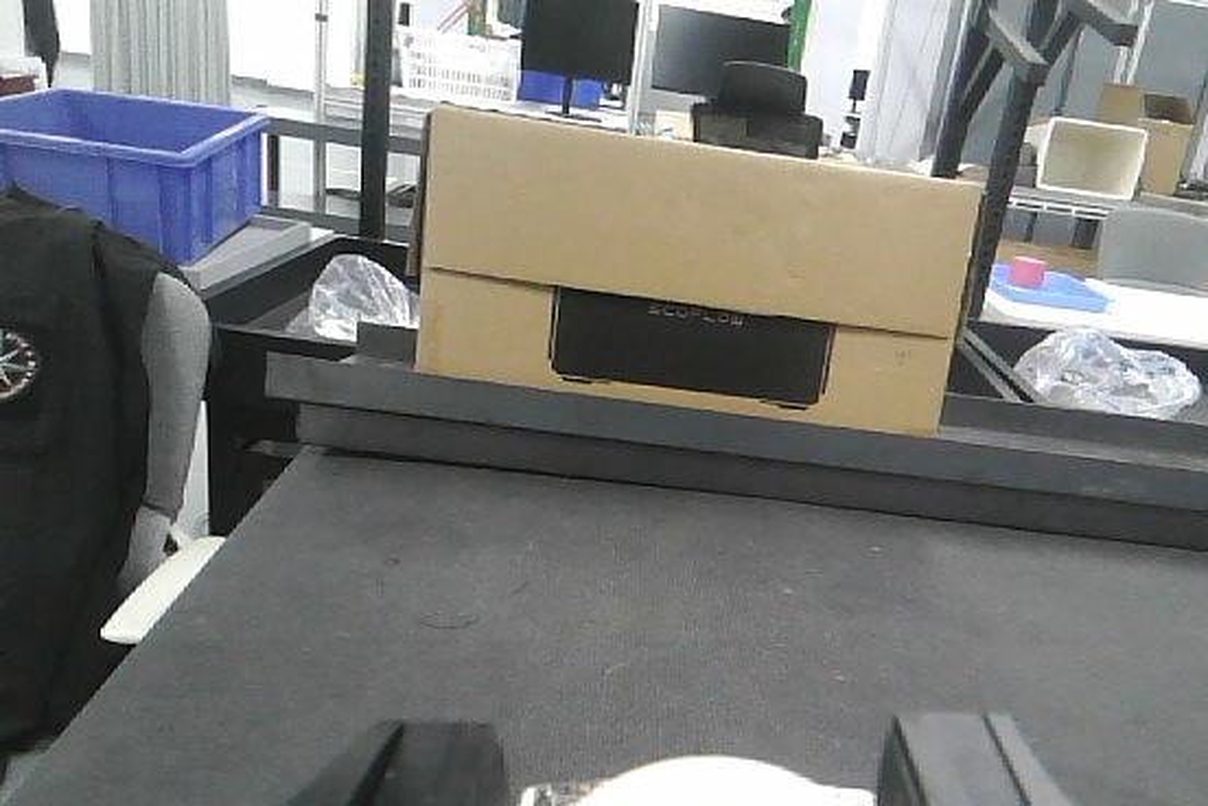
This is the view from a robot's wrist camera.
The cardboard box measures 21.2 cm across.
The actual length of the cardboard box is close to 46.1 cm.
The cardboard box lies at roughly 89.5 cm from the camera.
